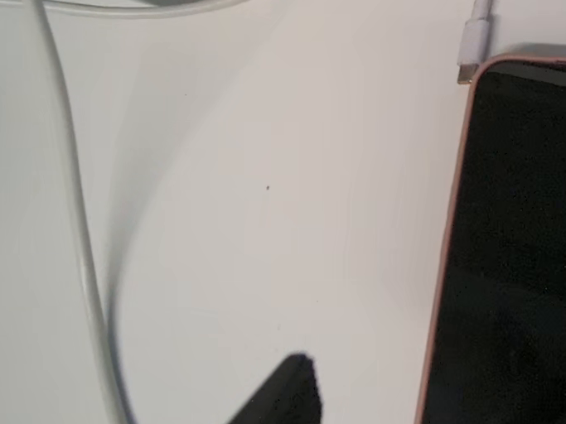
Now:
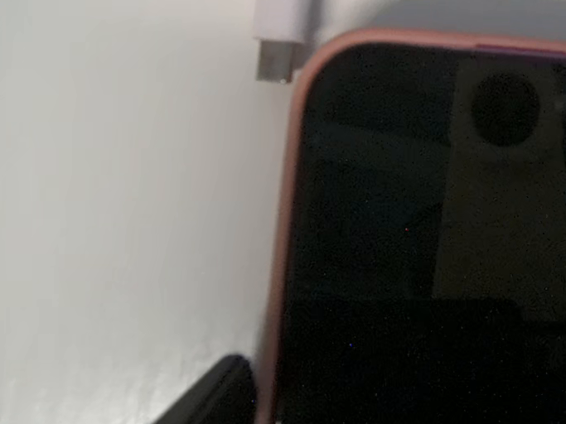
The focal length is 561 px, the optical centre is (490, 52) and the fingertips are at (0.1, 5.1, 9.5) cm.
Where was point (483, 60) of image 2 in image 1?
[559, 69]
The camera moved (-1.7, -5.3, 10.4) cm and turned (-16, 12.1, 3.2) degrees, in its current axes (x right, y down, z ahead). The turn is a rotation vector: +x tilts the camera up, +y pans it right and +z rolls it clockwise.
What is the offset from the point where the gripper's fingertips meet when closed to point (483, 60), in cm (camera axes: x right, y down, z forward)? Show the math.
In image 1: (559, 69)
Lens distortion: small
With the camera's turn undone = (559, 69) rotated by (16, -12.1, -3.2) degrees = (436, -92)
Shift in y = -92 - 60 = -152 px
Pixels from centre = -92 - 52 = -144 px
Depth = (focal length * move down - pixels from centre * move ahead) / shift = (561 * (-5.3) - (-144) * 10.4) / (-152) = (-2973.3 - (-1497.6)) / (-152) = -1475.7 / (-152) = 9.7 cm
Right of the camera = (x - centre x) * depth / focal length = (483 - 490) * 9.7 / 561 = -0.1 cm
Down from the camera = (y - centre y) * depth / focal length = (60 - 52) * 9.7 / 561 = 0.1 cm
Offset = (right, down, depth) - fingertips = (-0.1, 0.1, 9.7) - (0.1, 5.1, 9.5) = (-0.2, -5.0, 0.2) cm
Would the fingertips close on that exact spot? no
